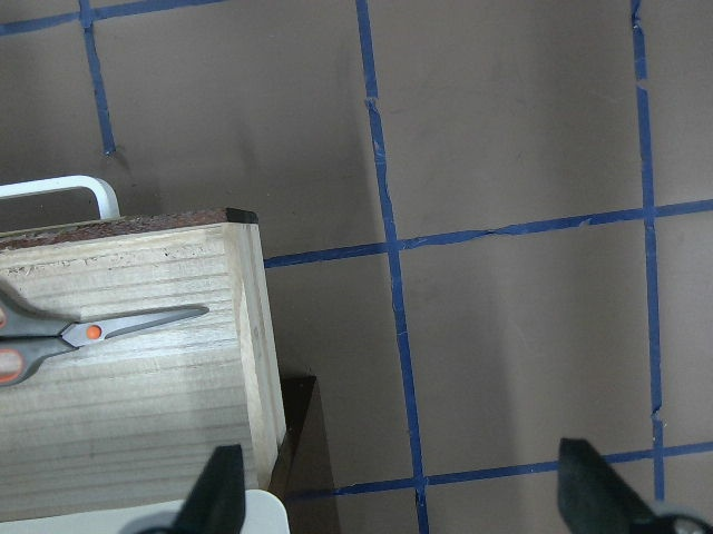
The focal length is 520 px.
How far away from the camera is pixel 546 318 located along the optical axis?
1.613 ft

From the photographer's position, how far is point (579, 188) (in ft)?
1.55

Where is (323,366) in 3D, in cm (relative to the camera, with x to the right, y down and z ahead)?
(-3.4, 9.6, 50.1)

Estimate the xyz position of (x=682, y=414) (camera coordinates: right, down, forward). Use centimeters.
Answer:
(31.6, 14.4, 50.5)

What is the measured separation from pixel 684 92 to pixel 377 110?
274mm

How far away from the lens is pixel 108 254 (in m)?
0.37

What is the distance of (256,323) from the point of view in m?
0.34

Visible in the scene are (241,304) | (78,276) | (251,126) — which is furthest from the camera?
(251,126)

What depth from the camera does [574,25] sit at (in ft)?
1.48

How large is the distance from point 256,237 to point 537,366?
0.30 meters

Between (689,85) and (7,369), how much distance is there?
0.60m

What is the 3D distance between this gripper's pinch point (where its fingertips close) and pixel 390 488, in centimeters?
39.5

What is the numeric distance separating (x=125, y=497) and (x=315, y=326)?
20.8cm

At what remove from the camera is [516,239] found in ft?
1.58

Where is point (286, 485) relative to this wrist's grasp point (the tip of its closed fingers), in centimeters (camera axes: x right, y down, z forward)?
(-5.5, 7.5, 15.5)

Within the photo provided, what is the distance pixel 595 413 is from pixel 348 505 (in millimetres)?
261

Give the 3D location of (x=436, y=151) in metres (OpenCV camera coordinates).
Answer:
(0.070, -0.105, 0.470)

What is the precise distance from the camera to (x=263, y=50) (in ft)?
1.50

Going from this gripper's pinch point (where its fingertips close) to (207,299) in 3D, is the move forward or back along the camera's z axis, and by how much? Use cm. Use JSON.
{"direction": "forward", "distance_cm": 21.0}

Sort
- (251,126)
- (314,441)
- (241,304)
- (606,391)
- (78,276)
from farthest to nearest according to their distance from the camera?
(606,391), (251,126), (314,441), (78,276), (241,304)

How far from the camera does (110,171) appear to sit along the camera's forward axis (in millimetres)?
475

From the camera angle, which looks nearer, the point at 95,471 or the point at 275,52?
the point at 95,471

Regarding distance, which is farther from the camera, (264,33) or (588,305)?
(588,305)

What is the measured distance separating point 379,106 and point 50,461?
389 mm

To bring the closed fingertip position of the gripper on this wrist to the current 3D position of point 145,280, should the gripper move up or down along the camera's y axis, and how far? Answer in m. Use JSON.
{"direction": "up", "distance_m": 0.048}

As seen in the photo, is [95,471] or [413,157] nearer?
[95,471]

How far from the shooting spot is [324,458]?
18.92 inches
